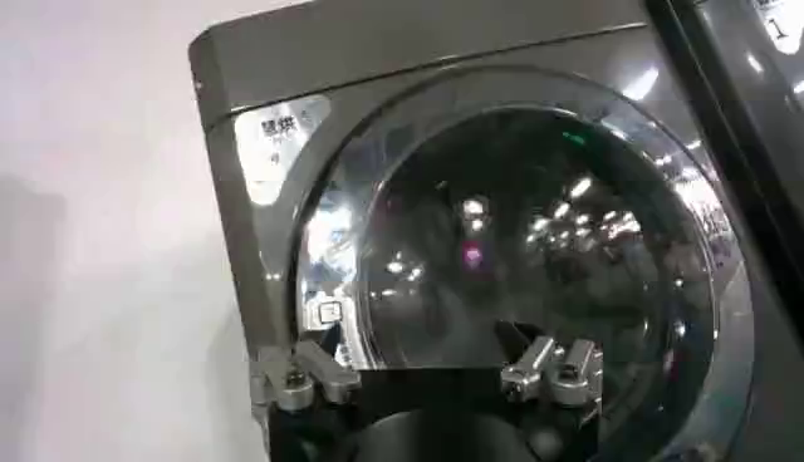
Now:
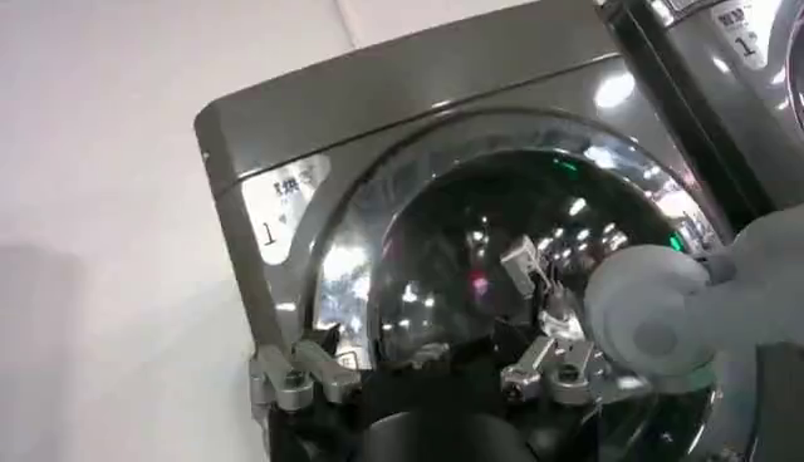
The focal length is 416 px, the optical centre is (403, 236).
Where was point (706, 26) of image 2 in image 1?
[739, 5]
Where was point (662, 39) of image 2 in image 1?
[691, 15]
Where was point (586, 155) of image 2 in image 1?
[599, 123]
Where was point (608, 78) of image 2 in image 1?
[631, 48]
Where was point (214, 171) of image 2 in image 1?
[206, 102]
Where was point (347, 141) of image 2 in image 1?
[349, 85]
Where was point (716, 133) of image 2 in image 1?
[735, 119]
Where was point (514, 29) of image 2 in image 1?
out of view
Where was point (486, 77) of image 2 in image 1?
[503, 33]
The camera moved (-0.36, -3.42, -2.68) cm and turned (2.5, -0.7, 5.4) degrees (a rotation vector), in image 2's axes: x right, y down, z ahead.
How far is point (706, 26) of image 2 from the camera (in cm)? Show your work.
Same point in image 1: (739, 5)
Lens distortion: small
Without the rotation = (739, 5) rotated by (-2.5, 0.7, -5.4) degrees = (717, -4)
Parallax in y = -4 - 26 = -30 px
Pixels from centre = -4 - 236 = -240 px
Depth = (focal length * move down - pixels from centre * move ahead) / parallax = (416 * (-3.42) - (-240) * (-2.68)) / (-30) = (-1422.72 - 643.2) / (-30) = -2065.92 / (-30) = 68.9 cm
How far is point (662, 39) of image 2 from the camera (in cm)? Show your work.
Same point in image 1: (691, 15)
Lens distortion: small
Without the rotation = (691, 15) rotated by (-2.5, 0.7, -5.4) degrees = (671, 10)
Parallax in y = 10 - 39 = -29 px
Pixels from centre = 10 - 236 = -226 px
Depth = (focal length * move down - pixels from centre * move ahead) / parallax = (416 * (-3.42) - (-226) * (-2.68)) / (-29) = (-1422.72 - 605.68) / (-29) = -2028.4 / (-29) = 69.9 cm
